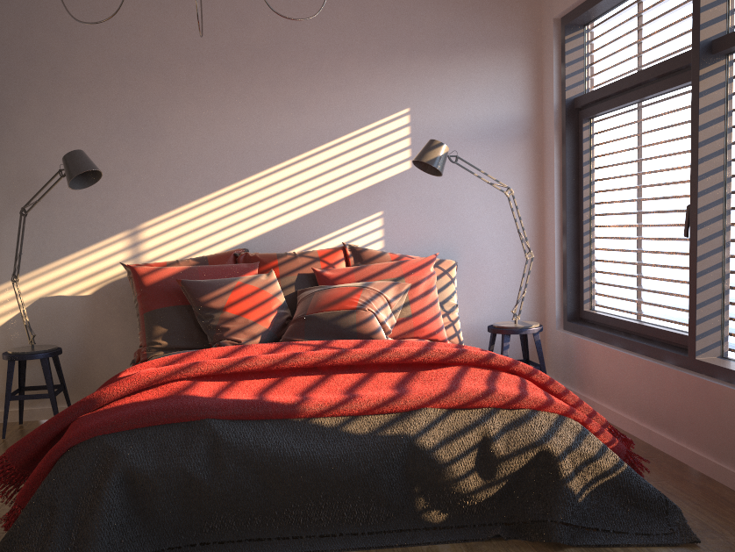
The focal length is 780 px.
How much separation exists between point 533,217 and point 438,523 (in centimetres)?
286

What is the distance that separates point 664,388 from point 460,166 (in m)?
1.71

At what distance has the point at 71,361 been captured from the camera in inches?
190

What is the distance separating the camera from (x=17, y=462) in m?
2.86

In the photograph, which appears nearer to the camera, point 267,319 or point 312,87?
point 267,319

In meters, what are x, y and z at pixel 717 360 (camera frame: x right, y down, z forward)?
(1.56, 0.38, 3.50)

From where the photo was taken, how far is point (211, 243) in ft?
16.1

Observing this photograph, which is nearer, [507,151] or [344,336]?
[344,336]

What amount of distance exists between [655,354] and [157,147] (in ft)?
10.2

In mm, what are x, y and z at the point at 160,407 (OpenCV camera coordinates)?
(-751, 476, 2765)

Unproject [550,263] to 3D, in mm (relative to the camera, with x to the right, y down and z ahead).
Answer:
(1190, -77, 5121)

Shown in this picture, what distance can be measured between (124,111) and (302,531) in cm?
309

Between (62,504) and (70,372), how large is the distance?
8.06ft

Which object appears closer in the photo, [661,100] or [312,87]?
[661,100]

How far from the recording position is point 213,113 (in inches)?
192

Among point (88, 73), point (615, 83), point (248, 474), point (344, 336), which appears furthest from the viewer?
point (88, 73)

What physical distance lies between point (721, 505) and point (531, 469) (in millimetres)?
827

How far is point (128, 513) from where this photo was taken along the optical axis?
258 centimetres

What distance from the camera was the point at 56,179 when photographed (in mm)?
4756

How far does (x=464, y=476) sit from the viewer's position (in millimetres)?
2768

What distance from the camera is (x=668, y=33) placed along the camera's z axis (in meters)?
3.95

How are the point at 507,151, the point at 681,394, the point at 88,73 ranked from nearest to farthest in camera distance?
the point at 681,394 → the point at 88,73 → the point at 507,151

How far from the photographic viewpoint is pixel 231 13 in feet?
15.9
